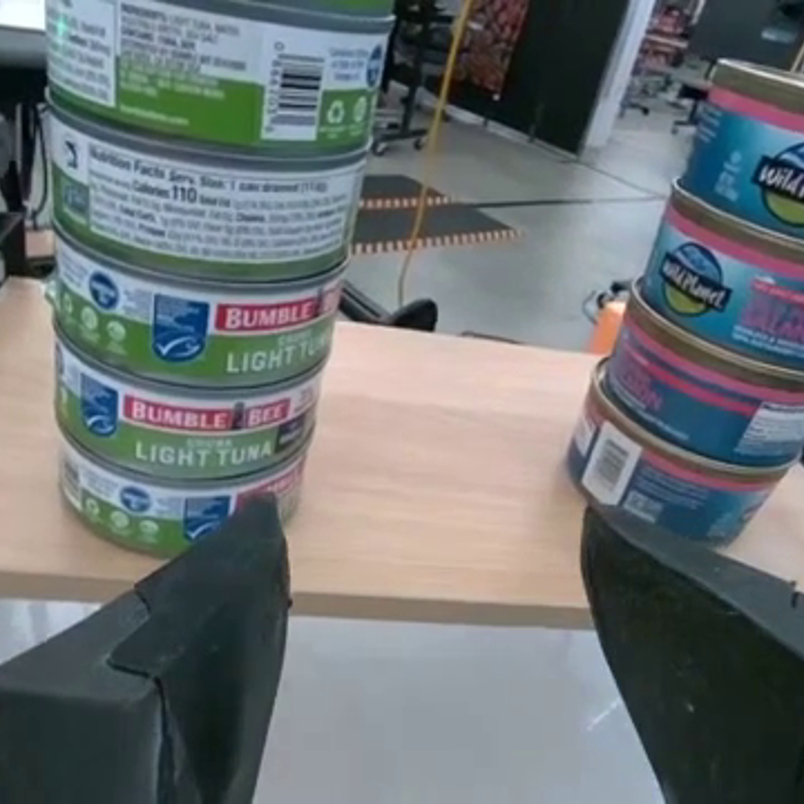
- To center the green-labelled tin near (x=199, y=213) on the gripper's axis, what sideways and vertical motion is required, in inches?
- 2.0in left / 1.6in up
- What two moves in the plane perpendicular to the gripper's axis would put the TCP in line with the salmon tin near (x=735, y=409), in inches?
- 4.6in right / 1.4in down
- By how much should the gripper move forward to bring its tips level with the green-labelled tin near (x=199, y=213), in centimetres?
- 6.9cm
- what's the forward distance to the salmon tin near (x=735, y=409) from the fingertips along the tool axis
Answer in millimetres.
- 142mm
